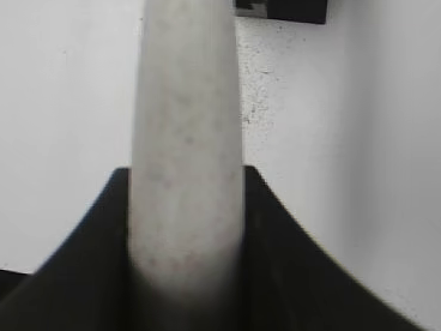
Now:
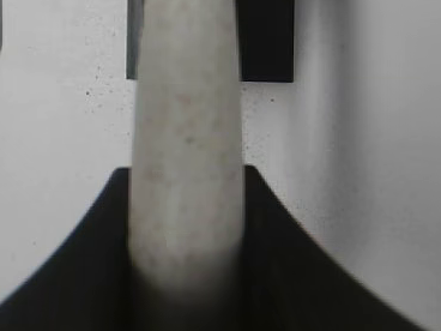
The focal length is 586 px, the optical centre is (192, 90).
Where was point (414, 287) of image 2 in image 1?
[413, 216]
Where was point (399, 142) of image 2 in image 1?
[415, 86]
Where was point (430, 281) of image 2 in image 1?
[429, 212]
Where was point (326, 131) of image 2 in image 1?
[350, 71]
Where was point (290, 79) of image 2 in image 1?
[323, 21]
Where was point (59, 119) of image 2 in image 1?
[114, 39]
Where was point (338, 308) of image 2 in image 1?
on the gripper
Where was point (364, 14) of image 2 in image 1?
out of view
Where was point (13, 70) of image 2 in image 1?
out of view
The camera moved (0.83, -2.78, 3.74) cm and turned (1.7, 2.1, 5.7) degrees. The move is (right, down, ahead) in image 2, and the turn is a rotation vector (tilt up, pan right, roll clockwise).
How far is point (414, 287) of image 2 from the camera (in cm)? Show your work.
Same point in image 1: (413, 216)
Lens distortion: small
Without the rotation = (413, 216) rotated by (-1.7, -2.1, -5.7) degrees = (402, 211)
Parallax in y = 211 − 287 = -76 px
Pixels from centre = 211 − 90 = 121 px
Depth = (focal length × move down − pixels from centre × move ahead) / parallax = (586 × (-2.78) − 121 × 3.74) / (-76) = (-1629.08 − 452.54) / (-76) = -2081.62 / (-76) = 27.4 cm
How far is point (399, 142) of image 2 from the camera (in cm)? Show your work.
Same point in image 1: (415, 86)
Lens distortion: small
Without the rotation = (415, 86) rotated by (-1.7, -2.1, -5.7) degrees = (390, 83)
Parallax in y = 83 − 142 = -59 px
Pixels from centre = 83 − 90 = -7 px
Depth = (focal length × move down − pixels from centre × move ahead) / parallax = (586 × (-2.78) − (-7) × 3.74) / (-59) = (-1629.08 − (-26.18)) / (-59) = -1602.9 / (-59) = 27.2 cm
